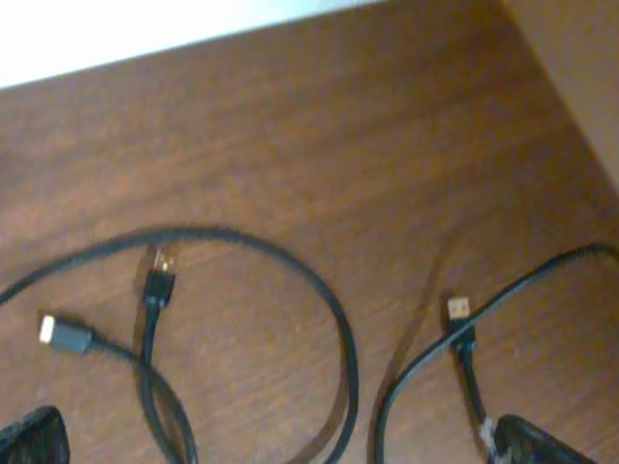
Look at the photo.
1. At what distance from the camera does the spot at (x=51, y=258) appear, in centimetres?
28.3 cm.
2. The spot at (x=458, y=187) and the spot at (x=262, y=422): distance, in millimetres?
214 mm
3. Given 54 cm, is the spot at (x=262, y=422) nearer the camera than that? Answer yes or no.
Yes.
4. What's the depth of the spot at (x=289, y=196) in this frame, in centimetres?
About 33.7 cm.
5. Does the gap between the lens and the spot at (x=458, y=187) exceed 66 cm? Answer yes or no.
No.
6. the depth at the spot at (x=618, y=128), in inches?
Depth: 16.4 in.
